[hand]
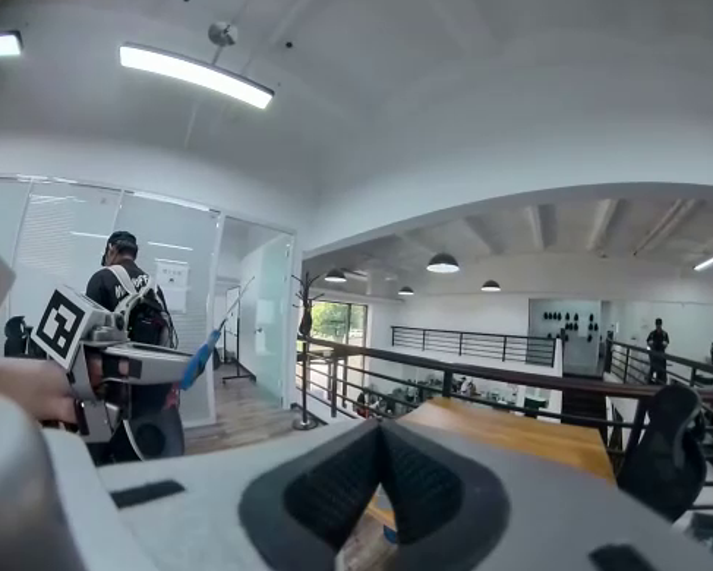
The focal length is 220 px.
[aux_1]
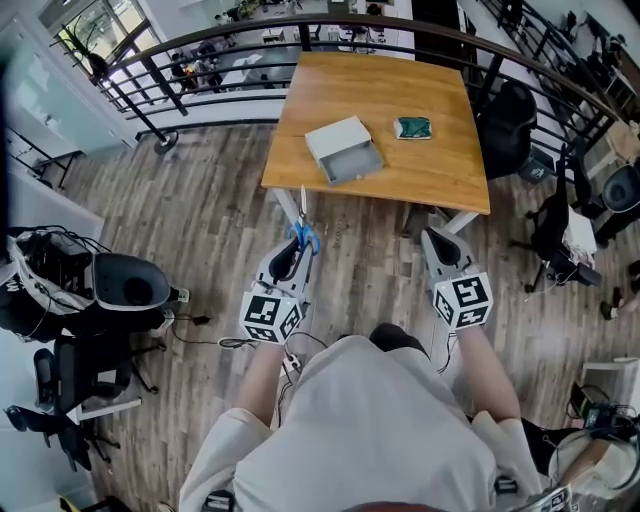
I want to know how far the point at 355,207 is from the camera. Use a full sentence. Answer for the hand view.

The depth of the point at 355,207 is 2.45 meters.

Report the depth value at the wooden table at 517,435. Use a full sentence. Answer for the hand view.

The estimated depth of the wooden table at 517,435 from the camera is 0.74 meters.

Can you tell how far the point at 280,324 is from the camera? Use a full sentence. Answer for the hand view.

Looking through the camera, the point at 280,324 is about 2.89 meters away.

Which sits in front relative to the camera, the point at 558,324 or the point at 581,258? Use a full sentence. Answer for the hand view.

Between the point at 558,324 and the point at 581,258, the one that comes first in depth is the point at 581,258.

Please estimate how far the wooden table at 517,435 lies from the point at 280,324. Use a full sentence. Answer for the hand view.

The 3D distance between the wooden table at 517,435 and the point at 280,324 comes to 2.80 meters.

